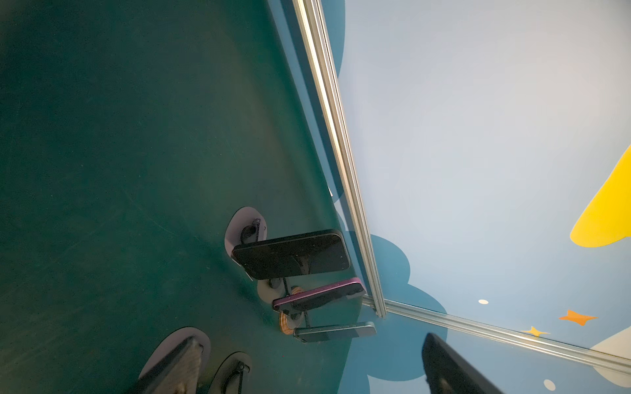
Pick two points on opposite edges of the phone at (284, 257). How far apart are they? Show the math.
Real span ≈ 14.5 cm
Edge pixels: (239, 264), (345, 248)
Span in the image = √((345 - 239)² + (264 - 248)²) = 107 px
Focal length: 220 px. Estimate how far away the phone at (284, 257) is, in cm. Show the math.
Depth = focal length × real span / span in the image = 220 × 14.5 / 107 = 29.8 cm
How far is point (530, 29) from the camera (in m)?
0.275
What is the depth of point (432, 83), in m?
0.354
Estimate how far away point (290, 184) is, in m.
0.440
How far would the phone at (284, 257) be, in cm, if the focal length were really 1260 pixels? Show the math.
Depth = focal length × real span / span in the image = 1260 × 14.5 / 107 = 170.7 cm
